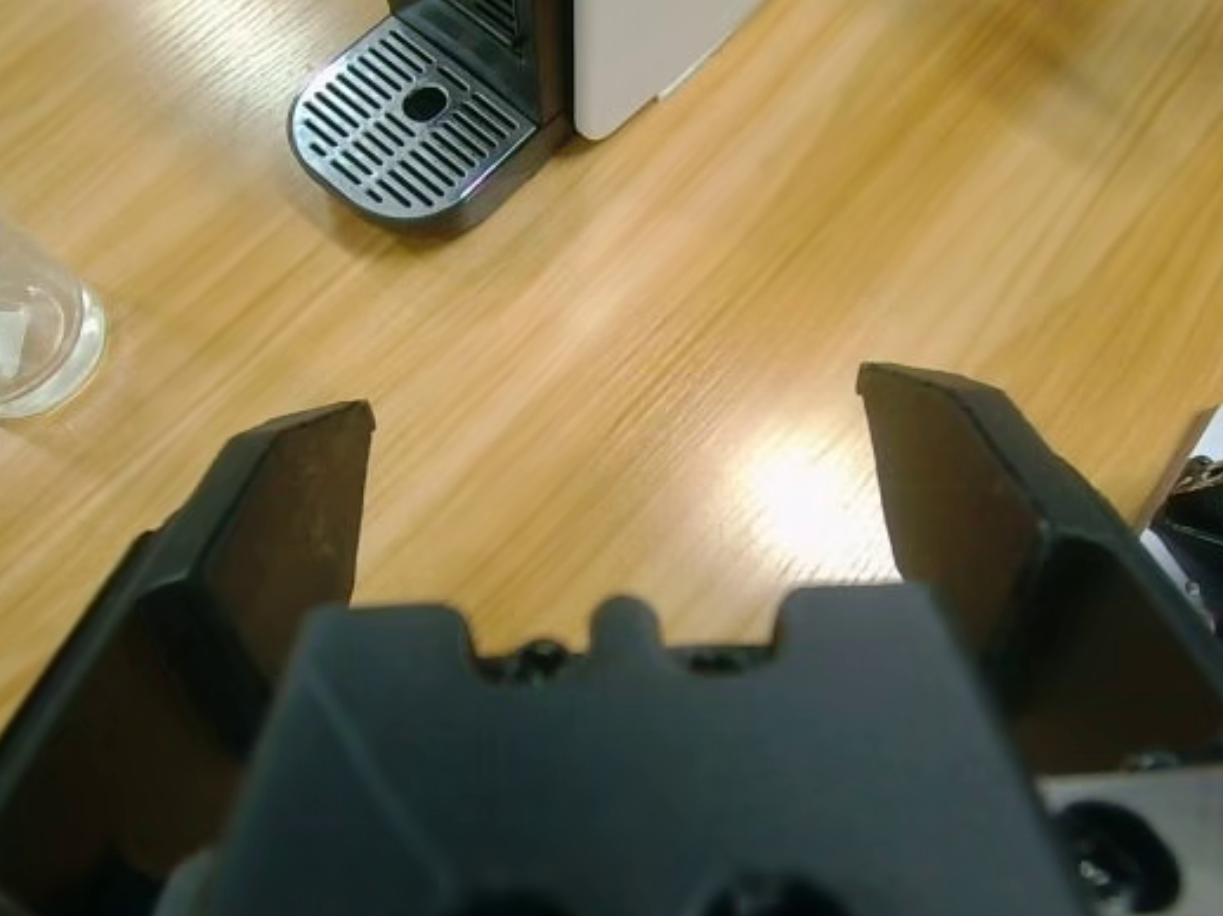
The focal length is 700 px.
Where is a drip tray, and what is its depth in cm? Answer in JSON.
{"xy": [397, 128], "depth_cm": 27.9}
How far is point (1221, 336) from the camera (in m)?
0.304
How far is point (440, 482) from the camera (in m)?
0.266
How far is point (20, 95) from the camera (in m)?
0.301
